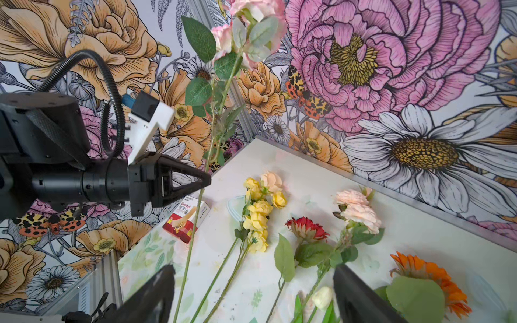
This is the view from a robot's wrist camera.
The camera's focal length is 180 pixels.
The orange flower at (424, 273) sits 36.5 cm from the gripper's fingertips.
